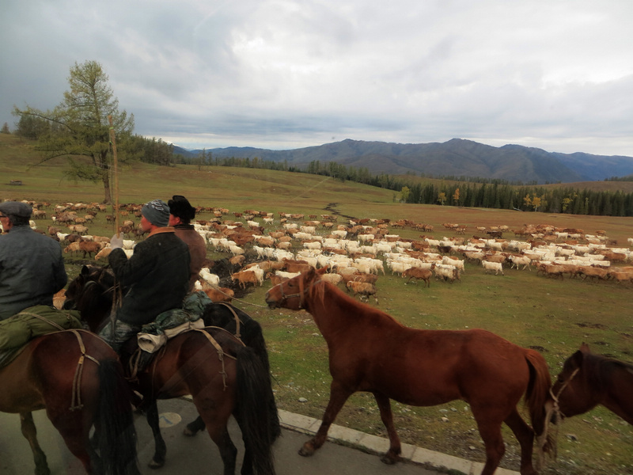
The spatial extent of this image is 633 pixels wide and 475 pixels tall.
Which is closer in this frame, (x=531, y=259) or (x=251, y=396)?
(x=251, y=396)

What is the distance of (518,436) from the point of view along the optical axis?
379cm

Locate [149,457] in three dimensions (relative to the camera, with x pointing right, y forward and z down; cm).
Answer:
(-189, 396, 249)

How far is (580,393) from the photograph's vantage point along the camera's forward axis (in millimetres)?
3533

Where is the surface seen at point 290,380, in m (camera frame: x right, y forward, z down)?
(-0.45, 6.18, 2.52)

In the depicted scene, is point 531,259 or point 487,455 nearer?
point 487,455

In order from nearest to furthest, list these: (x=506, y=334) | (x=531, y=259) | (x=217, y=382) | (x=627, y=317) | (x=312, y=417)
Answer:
(x=217, y=382)
(x=312, y=417)
(x=506, y=334)
(x=627, y=317)
(x=531, y=259)

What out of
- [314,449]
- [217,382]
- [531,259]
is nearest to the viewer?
[217,382]

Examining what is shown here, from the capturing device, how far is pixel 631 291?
1571 centimetres

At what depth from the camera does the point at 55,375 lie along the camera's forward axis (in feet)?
10.7

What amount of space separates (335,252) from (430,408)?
15.3 meters

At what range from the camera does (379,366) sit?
386 cm

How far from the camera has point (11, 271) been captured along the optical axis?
366 centimetres

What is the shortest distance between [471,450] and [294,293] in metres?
2.97

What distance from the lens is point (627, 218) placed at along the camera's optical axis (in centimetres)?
5494

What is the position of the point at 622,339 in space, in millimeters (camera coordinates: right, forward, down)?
(8333, 9547, 2771)

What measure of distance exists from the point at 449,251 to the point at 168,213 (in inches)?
873

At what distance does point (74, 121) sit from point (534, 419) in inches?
1365

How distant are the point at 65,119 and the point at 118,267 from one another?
106 ft

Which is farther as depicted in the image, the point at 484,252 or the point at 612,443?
the point at 484,252

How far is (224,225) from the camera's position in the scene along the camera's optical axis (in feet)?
86.8

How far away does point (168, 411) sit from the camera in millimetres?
4832

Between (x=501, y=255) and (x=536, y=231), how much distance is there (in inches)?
724
